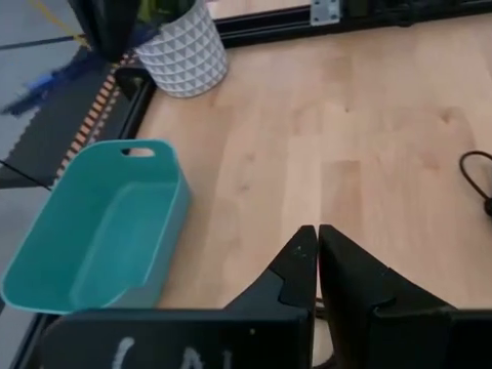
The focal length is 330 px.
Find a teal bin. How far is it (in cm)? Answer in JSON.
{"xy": [91, 261], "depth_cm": 40.7}
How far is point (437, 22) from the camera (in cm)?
54.1
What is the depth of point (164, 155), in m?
0.406
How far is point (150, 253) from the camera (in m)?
0.398
